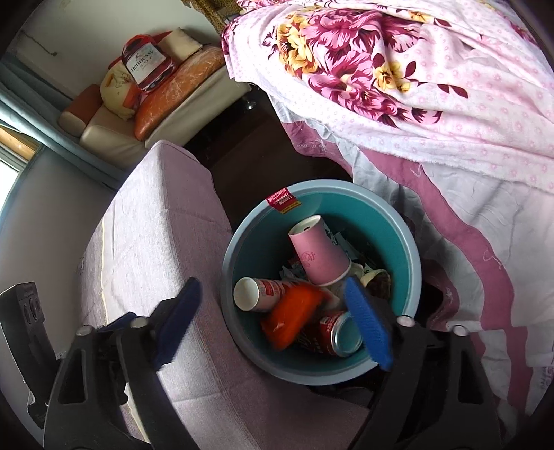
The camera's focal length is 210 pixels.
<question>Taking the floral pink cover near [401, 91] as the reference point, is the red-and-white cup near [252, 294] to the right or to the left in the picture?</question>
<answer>Left</answer>
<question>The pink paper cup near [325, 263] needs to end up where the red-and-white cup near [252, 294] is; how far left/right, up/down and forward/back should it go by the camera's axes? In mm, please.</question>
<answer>96 millimetres left, then 32 millimetres down, then 33 millimetres back</answer>
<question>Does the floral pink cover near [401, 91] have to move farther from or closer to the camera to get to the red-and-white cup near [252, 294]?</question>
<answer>Farther</answer>
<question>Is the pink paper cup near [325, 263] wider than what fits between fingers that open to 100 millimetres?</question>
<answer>No</answer>
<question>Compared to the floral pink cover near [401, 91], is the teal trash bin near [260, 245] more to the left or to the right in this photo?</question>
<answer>Left</answer>
